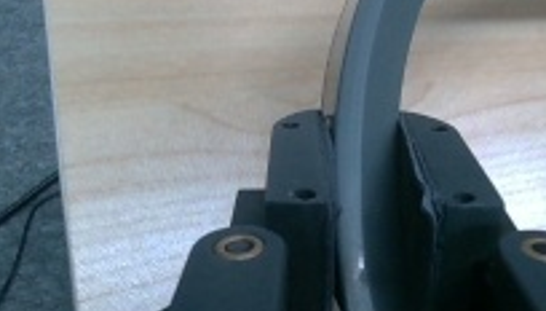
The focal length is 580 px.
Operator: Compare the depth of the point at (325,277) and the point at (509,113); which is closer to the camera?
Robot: The point at (325,277) is the nearer one.
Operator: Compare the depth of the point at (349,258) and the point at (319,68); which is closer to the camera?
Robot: The point at (349,258) is the nearer one.
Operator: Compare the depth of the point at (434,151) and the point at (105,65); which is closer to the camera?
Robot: The point at (434,151) is the nearer one.
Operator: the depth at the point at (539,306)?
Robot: The camera is 6.2 centimeters from the point at (539,306).
